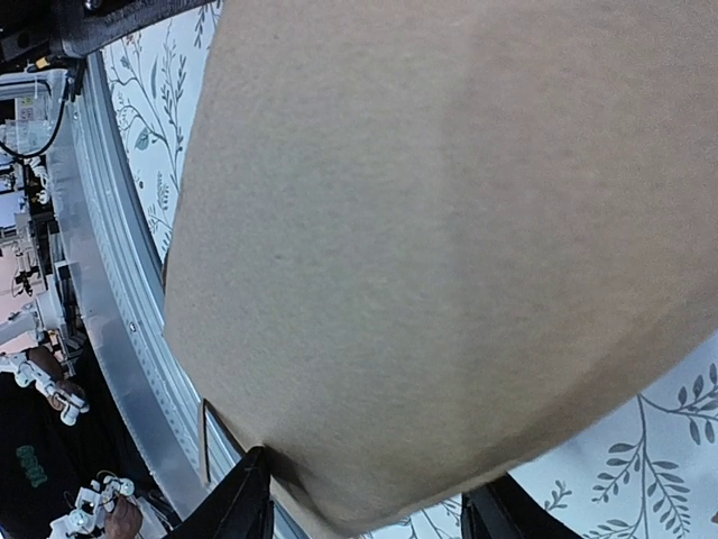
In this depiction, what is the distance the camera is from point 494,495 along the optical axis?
2.66 inches

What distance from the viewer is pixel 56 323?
31.86 inches

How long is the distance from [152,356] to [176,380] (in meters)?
0.046

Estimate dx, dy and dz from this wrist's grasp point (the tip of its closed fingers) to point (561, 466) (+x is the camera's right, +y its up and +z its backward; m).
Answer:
(0.059, -0.007, 0.000)

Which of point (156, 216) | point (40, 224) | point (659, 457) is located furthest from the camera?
point (40, 224)

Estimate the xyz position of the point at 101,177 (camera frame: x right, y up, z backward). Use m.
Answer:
(-0.259, 0.089, -0.315)

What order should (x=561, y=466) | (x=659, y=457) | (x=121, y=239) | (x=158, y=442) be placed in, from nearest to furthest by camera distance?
(x=659, y=457)
(x=561, y=466)
(x=121, y=239)
(x=158, y=442)

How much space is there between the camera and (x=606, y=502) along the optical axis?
85mm

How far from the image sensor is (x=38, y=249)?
249.1cm

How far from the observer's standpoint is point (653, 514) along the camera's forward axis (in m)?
0.074

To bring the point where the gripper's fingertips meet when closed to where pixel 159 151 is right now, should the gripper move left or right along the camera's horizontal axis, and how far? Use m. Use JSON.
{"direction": "left", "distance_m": 0.126}

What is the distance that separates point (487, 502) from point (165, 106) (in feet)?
0.783

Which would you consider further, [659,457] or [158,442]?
[158,442]

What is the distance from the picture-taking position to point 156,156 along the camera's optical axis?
0.213 m

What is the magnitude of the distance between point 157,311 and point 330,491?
0.243m

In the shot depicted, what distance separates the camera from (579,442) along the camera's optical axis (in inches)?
3.49

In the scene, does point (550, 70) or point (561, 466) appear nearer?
point (550, 70)

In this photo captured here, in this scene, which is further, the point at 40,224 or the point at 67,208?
the point at 40,224

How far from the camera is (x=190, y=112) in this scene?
0.175 meters

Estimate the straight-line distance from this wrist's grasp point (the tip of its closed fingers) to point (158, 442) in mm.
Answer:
462

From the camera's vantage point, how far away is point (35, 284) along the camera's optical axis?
2.786 m

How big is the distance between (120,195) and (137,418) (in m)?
0.373

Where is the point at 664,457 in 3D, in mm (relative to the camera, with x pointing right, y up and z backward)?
(82, -51, -72)

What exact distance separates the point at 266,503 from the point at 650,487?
4.27 inches

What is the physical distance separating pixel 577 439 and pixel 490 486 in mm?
37

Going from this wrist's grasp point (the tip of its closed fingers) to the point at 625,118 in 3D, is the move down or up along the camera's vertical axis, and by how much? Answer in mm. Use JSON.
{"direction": "up", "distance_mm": 78}

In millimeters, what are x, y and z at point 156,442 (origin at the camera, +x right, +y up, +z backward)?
(-278, -239, -434)
